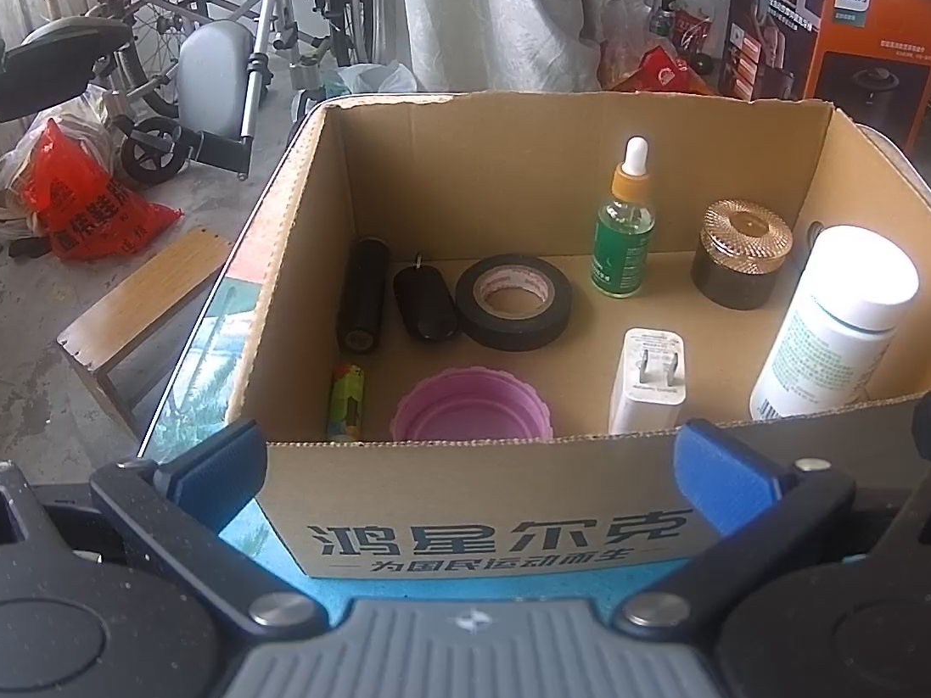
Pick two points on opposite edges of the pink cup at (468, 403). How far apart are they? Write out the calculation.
True size ~ 7.0 cm
Edge pixels: (397, 405), (545, 402)
Size in pixels = sqrt((545 - 397)**2 + (405 - 402)**2) = 148 px
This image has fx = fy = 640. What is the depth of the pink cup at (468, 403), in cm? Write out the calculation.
Distance from the camera = focal length * true size / size in pixels = 640 * 7.0 / 148 = 30.3 cm
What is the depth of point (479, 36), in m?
1.317
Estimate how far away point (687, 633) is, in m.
0.057
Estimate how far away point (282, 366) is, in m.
0.233
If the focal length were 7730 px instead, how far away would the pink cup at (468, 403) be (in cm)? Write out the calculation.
Distance from the camera = focal length * true size / size in pixels = 7730 * 7.0 / 148 = 365.6 cm
